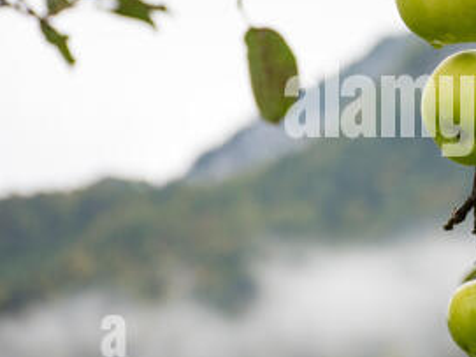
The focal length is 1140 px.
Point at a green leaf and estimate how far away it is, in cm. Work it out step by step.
Position in the image: (271, 72)
Opposite edges: (264, 29), (276, 122)
Apparent size = √((276 - 264)² + (122 - 29)²) = 94 px
Actual size ≈ 6.2 cm
Distance = focal length · actual size / apparent size = 1140 · 6.2 / 94 = 75.2 cm
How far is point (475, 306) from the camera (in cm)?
68.8
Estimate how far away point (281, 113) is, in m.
0.759
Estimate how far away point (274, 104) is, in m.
0.756
